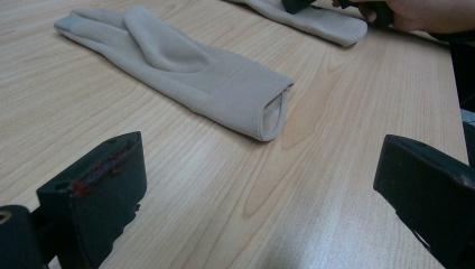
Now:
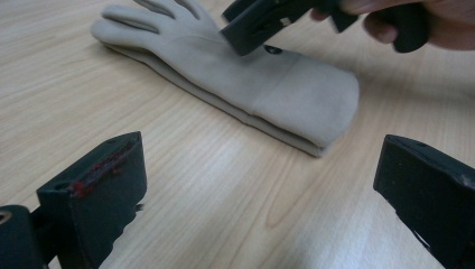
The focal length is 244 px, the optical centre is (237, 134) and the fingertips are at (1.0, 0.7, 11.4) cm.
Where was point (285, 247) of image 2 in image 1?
[262, 234]
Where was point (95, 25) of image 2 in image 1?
[60, 21]
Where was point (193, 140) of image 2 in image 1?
[169, 136]
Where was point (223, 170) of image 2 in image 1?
[200, 165]
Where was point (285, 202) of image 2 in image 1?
[261, 192]
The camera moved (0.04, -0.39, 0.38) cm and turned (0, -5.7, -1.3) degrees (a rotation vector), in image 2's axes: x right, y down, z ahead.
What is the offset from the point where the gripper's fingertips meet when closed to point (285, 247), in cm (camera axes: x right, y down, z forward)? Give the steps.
Match in image 1: (262, 234)
Lens distortion: small
With the camera's turn undone = (262, 234) rotated by (0, 5.7, 1.3) degrees = (285, 236)
Disparity in y = 236 − 247 = -11 px
Pixels from centre = 236 − 134 = 102 px
Depth = (focal length × move down − pixels from centre × move ahead) / disparity = (244 × (-0.39) − 102 × 0.38) / (-11) = (-95.16 − 38.76) / (-11) = -133.92 / (-11) = 12.2 cm
Right of the camera = (x − centre x) × depth / focal length = (285 − 237) × 12.2 / 244 = 2.4 cm
Down from the camera = (y − centre y) × depth / focal length = (247 − 134) × 12.2 / 244 = 5.6 cm
Offset = (right, down, depth) − fingertips = (2.4, 5.6, 12.2) − (1.0, 0.7, 11.4) = (1.4, 4.9, 0.8) cm
Would closing now pinch that exact spot? no
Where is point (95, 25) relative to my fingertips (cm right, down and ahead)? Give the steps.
Match in image 1: (60, 21)
Lens distortion: small
With the camera's turn undone = (60, 21) rotated by (0, 5.7, 1.3) degrees = (97, 25)
Disparity in x = 97 − 95 = 2 px, too small to triangulate
Depth by eye ≈ 22.7 cm
Right of the camera ≈ -13.4 cm
Down from the camera ≈ -10.3 cm
Offset = (right, down, depth) − fingertips = (-13.4, -10.3, 22.7) − (1.0, 0.7, 11.4) = (-14.4, -11.0, 11.3) cm
Would closing now pinch that exact spot? no
